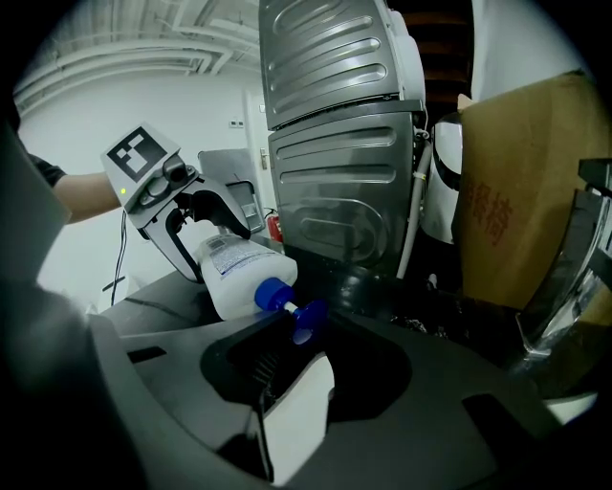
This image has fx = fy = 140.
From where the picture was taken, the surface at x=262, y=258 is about 14.5 cm away.
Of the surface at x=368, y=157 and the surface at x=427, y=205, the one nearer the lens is the surface at x=368, y=157.
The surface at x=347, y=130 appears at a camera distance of 32.9 cm.
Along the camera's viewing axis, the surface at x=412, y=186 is 30.5 cm out.
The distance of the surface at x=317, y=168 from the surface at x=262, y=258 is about 39.0 cm.
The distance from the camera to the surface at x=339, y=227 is 47.7 cm.
